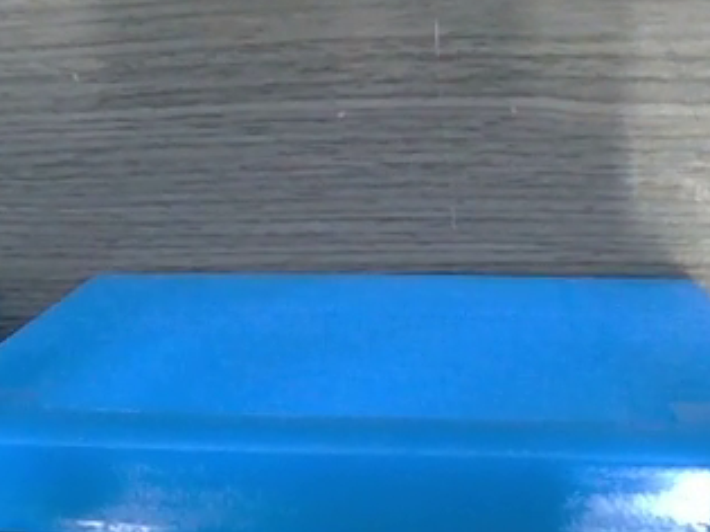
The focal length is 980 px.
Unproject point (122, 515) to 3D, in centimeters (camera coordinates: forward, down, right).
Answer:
(10.0, 2.6, -2.4)

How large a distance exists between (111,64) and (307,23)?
41 millimetres

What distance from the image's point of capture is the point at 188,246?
0.21 metres

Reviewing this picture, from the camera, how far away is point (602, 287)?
0.639ft

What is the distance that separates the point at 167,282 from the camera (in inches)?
7.95

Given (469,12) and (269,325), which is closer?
(269,325)

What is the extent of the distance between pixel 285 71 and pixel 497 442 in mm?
119

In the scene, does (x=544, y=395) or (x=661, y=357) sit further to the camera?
(x=661, y=357)

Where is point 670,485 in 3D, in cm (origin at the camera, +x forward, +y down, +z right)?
(9.4, 2.1, 3.1)

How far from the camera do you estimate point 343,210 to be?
8.01 inches

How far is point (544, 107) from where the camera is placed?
19.5cm

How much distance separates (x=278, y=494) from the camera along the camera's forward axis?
0.320 ft

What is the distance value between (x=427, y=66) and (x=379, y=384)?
3.29 inches

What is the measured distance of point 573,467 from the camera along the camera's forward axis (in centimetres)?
9.5

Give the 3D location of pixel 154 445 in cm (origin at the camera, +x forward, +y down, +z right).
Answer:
(9.8, 1.8, -2.0)

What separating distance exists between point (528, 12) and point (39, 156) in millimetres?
104

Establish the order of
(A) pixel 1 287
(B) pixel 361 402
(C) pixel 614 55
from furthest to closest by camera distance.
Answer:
(A) pixel 1 287, (C) pixel 614 55, (B) pixel 361 402

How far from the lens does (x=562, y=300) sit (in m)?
0.18

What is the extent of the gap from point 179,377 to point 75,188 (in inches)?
3.31

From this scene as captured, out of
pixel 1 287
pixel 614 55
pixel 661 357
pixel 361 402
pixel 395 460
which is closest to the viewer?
pixel 395 460

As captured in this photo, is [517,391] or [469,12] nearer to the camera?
[517,391]

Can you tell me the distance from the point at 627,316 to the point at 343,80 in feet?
0.24

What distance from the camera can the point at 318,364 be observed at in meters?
0.14
